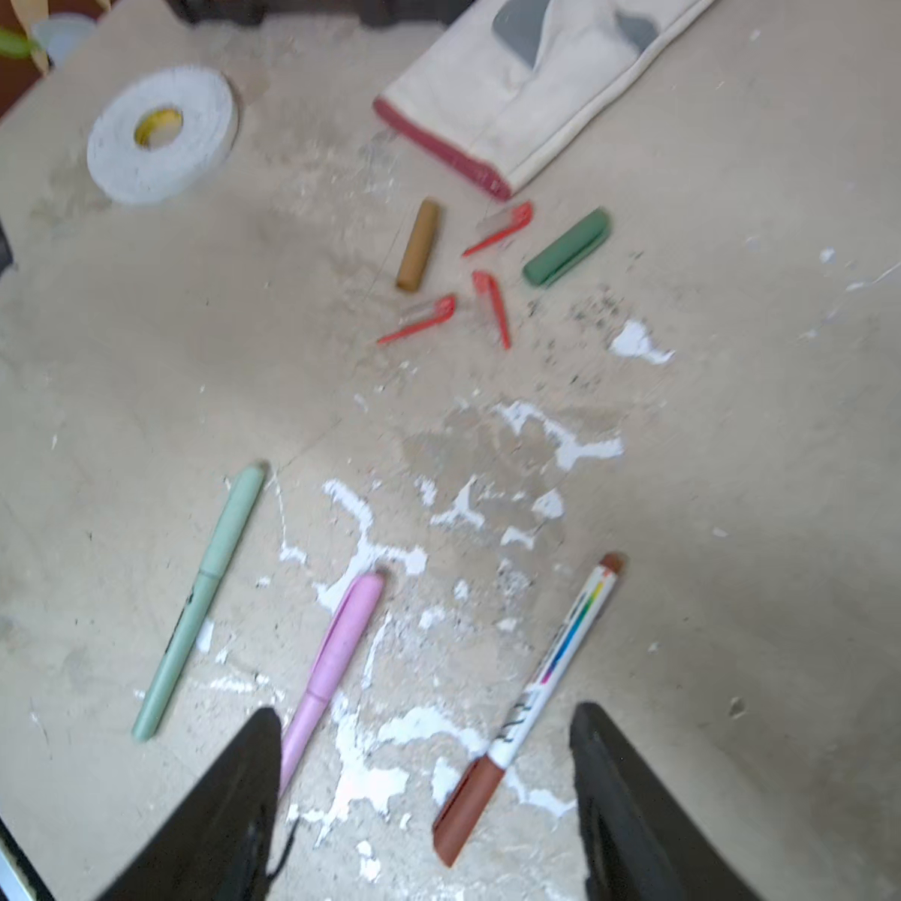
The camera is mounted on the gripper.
how much left or right till im lined up with the white-and-brown pen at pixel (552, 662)
Report lengths in millimetres. No need to be exact.

right: 57

how far in front of the tool tip is the white-and-brown pen, along the approach
Report lengths in millimetres. No need to be exact. Leave out the unit.

99

